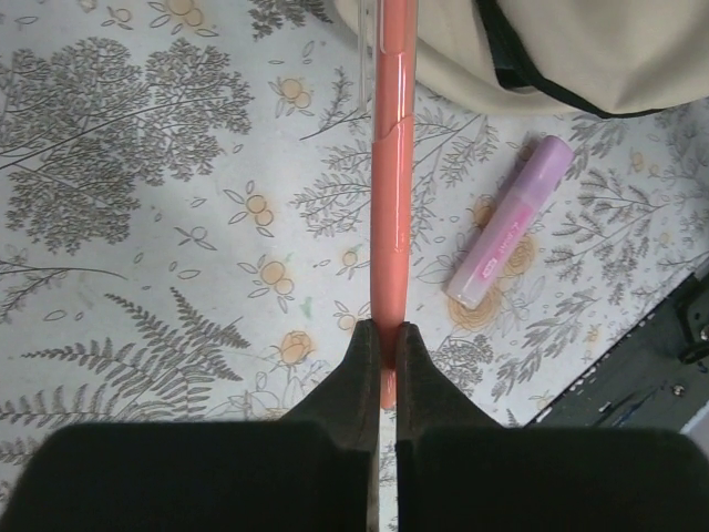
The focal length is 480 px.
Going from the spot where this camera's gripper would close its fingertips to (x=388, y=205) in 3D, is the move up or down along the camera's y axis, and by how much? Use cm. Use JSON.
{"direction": "up", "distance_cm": 3.7}

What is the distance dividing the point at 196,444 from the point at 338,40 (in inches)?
9.88

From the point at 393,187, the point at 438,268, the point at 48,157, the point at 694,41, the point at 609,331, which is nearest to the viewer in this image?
the point at 393,187

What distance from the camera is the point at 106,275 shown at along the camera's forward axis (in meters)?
0.234

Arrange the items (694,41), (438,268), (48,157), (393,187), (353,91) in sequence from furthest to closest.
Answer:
(438,268), (353,91), (48,157), (694,41), (393,187)

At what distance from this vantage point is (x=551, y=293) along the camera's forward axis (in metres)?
0.319

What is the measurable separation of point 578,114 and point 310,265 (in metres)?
0.203

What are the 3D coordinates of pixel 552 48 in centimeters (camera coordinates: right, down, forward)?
(8.4, -9.2, 19.4)

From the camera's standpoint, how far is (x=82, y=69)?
0.715 feet

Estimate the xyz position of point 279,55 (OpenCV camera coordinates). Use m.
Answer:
(-0.036, -0.104, 0.241)

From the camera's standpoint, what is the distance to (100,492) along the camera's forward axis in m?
0.032

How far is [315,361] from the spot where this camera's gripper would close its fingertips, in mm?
134

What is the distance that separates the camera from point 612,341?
34.5cm

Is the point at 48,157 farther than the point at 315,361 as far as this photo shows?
No

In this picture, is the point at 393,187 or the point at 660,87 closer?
the point at 393,187

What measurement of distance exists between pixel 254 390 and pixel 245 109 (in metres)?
0.147

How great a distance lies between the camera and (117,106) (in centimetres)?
22.5

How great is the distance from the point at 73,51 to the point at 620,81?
0.776 ft

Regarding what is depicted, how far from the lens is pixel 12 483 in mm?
236

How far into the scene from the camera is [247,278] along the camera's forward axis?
0.254 metres

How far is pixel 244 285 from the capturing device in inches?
10.02

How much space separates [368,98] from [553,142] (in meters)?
0.117

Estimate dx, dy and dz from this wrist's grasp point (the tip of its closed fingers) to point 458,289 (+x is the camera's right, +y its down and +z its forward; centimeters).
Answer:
(5.1, -0.6, 13.7)

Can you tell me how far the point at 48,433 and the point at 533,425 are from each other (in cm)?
29.2

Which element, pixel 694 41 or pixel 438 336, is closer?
pixel 694 41

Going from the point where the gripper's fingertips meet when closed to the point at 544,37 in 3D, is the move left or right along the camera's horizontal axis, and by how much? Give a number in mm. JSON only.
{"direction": "right", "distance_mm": 68}

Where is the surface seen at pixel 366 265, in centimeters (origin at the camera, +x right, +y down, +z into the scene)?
(0.7, 0.0, 27.4)
